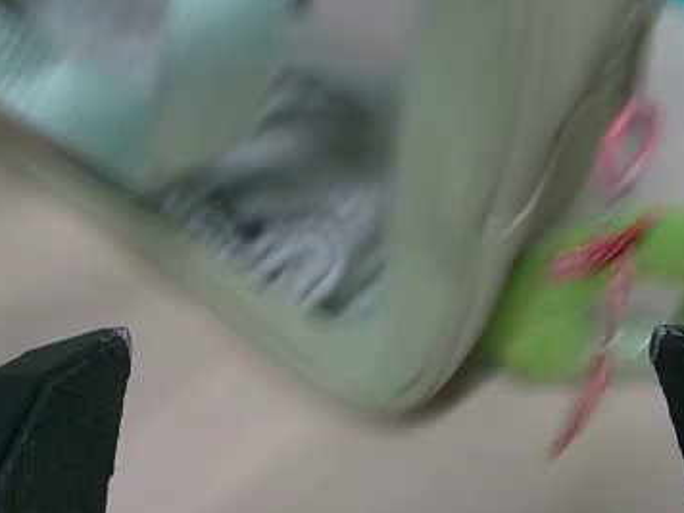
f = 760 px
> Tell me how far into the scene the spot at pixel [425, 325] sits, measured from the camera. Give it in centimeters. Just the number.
18.4
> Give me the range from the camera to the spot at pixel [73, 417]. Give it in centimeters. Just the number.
7.9
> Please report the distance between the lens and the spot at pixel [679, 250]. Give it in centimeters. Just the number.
20.0
